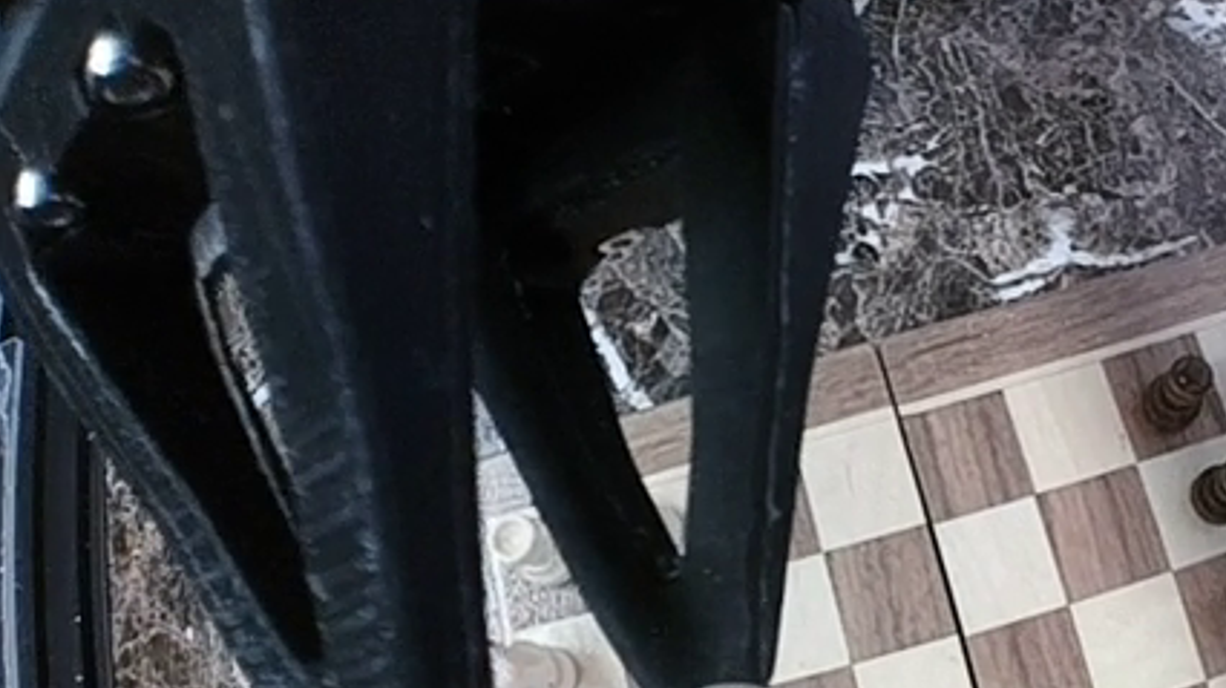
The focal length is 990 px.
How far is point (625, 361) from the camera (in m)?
0.32
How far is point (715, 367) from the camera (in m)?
0.10
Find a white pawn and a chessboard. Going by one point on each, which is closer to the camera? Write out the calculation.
White pawn: at (513, 542), depth ≈ 27.4 cm
Chessboard: at (1020, 675), depth ≈ 23.6 cm
Depths: 23.6 < 27.4
Closer to the camera: chessboard
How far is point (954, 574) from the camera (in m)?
0.25
